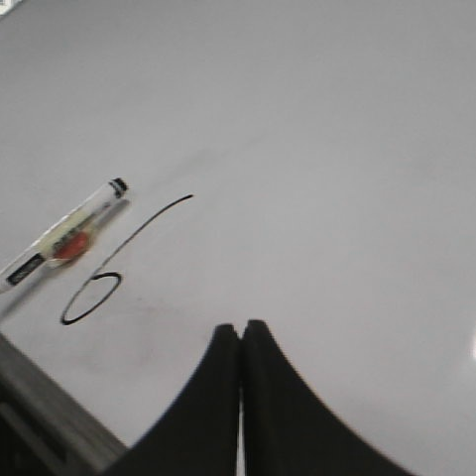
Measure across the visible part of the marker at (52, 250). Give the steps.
Actual size ≈ 11.9 cm
Endpoints: (0, 293), (126, 191)
Apparent size = √((126 − 0)² + (293 − 191)²) = 162 px
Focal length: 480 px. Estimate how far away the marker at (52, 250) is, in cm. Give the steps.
Distance = focal length × actual size ÷ apparent size = 480 × 11.9 ÷ 162 = 35.3 cm
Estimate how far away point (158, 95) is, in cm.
48.6
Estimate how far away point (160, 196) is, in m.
0.39
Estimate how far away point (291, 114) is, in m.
0.39
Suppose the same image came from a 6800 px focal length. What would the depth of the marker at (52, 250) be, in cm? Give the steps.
Distance = focal length × actual size ÷ apparent size = 6800 × 11.9 ÷ 162 = 499.5 cm
